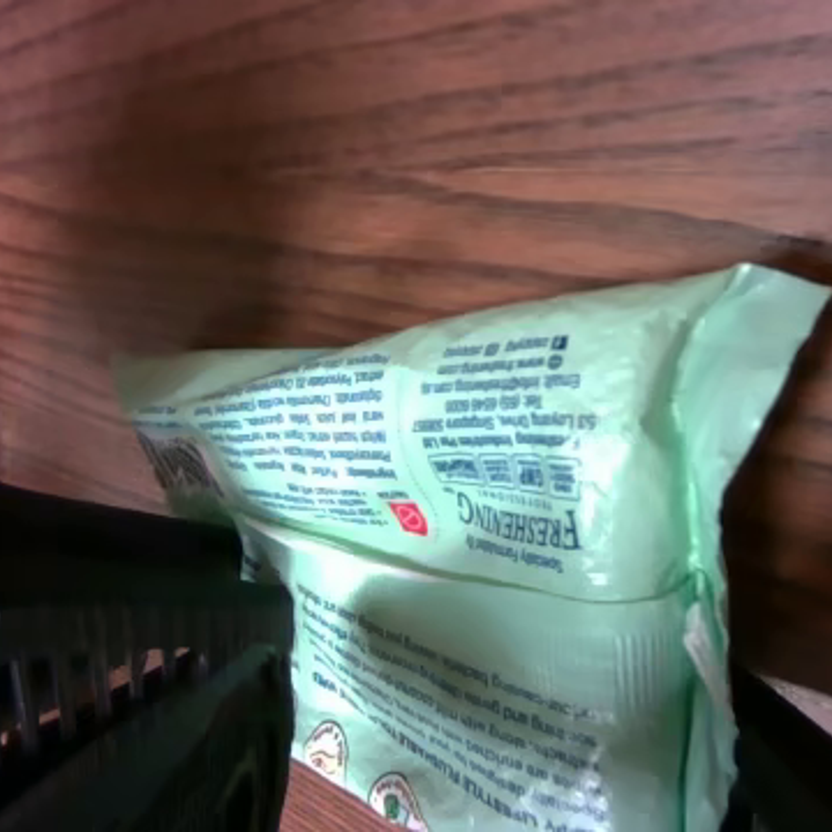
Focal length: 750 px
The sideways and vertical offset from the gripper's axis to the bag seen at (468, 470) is 0 centimetres to the left and 3 centimetres up.
